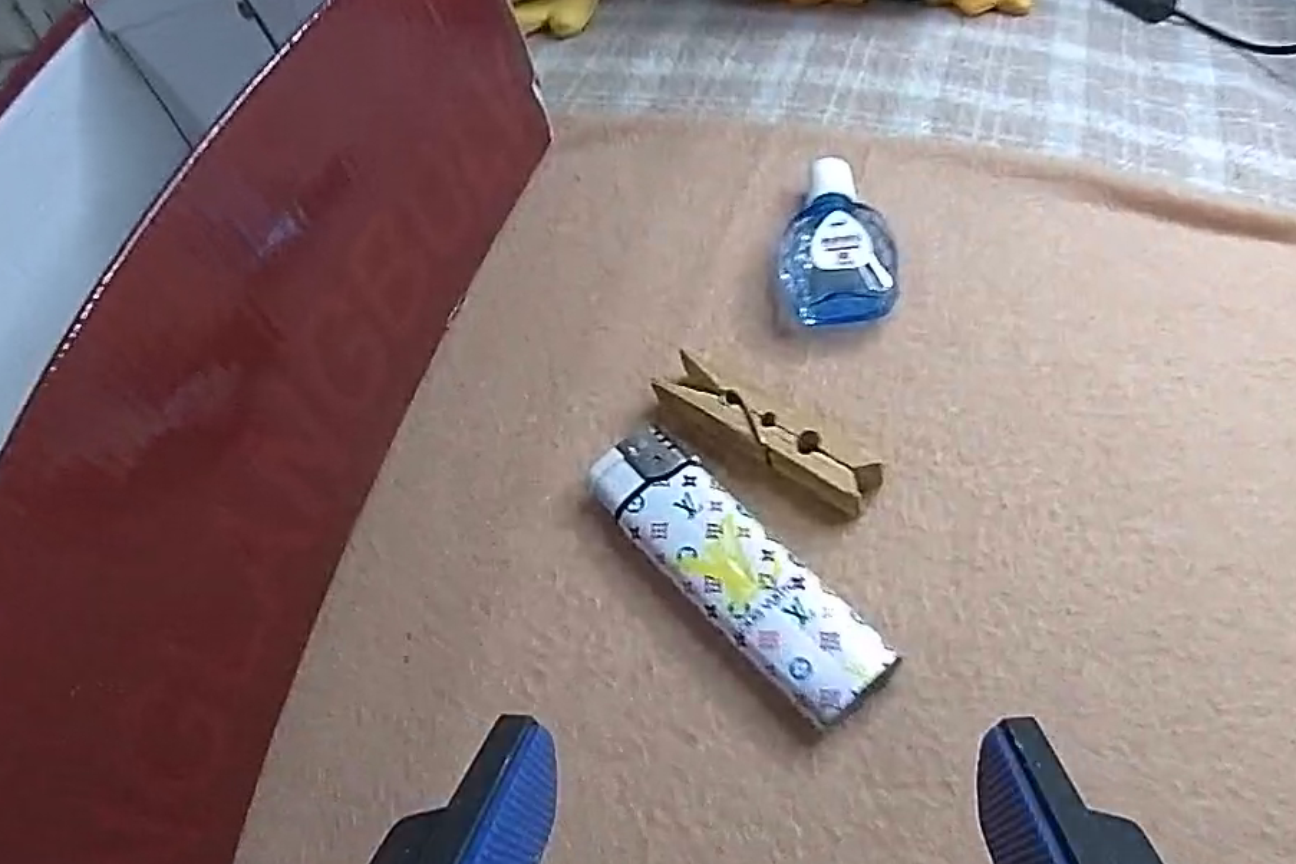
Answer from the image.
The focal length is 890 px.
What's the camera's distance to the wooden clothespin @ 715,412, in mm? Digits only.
205
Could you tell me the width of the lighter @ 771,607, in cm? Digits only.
2.1
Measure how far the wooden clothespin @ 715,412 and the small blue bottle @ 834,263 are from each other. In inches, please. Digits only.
1.9
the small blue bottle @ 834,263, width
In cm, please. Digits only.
2.9
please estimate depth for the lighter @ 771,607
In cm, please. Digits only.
18.4
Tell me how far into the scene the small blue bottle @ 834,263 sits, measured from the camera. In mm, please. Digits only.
215
